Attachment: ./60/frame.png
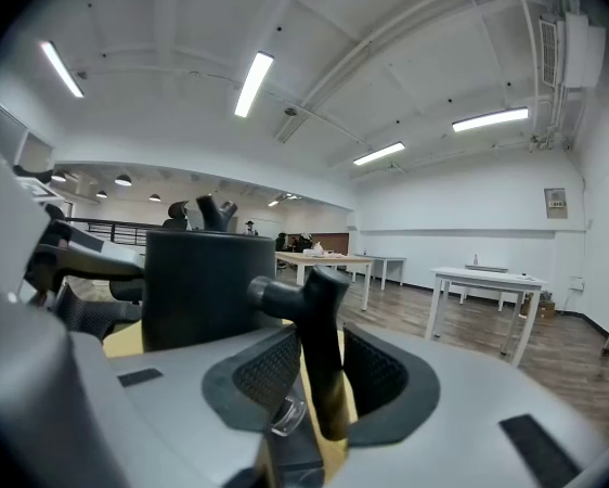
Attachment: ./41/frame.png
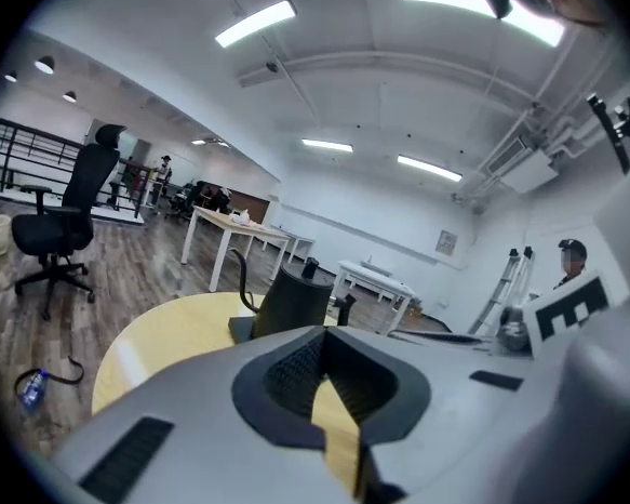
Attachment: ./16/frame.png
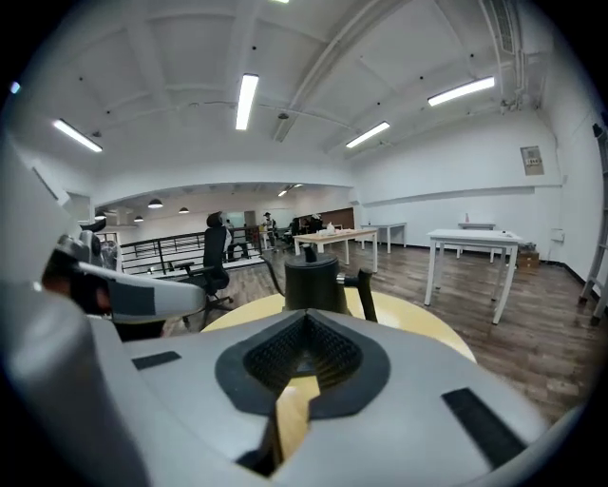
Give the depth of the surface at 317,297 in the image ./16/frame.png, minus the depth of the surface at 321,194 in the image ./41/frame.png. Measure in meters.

-4.69 m

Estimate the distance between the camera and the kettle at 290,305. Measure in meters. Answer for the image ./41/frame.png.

0.27 m

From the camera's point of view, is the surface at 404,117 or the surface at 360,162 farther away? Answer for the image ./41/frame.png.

The surface at 360,162

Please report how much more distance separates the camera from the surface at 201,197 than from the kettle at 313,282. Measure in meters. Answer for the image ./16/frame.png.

5.58 m

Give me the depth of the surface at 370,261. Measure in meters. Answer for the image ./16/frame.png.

3.24 m

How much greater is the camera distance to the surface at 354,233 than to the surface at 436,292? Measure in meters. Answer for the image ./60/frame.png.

4.22 m

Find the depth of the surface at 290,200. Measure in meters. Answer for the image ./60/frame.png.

6.51 m

